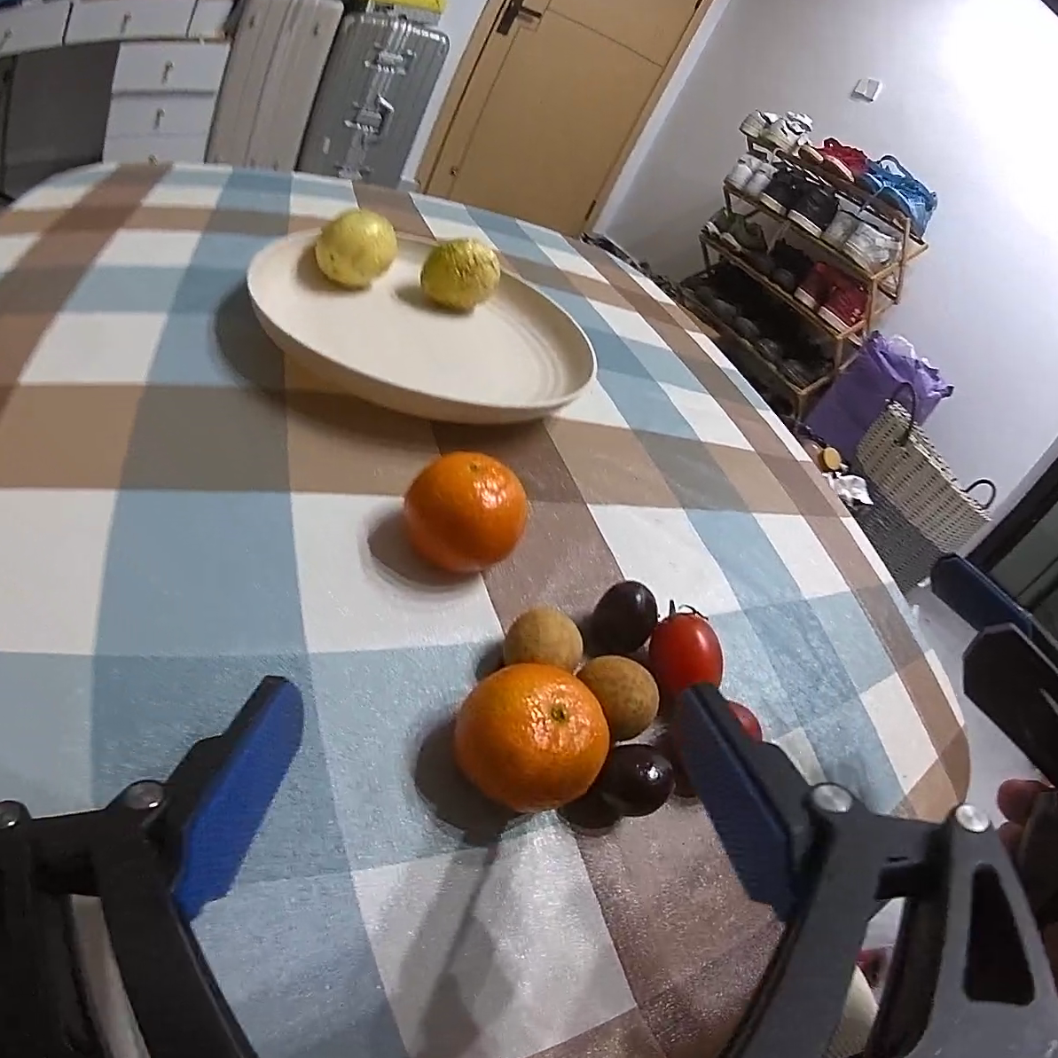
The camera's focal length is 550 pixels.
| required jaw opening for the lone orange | 0.041m |
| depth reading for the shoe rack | 1.242m |
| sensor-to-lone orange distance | 0.173m |
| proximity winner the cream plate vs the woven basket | the cream plate |
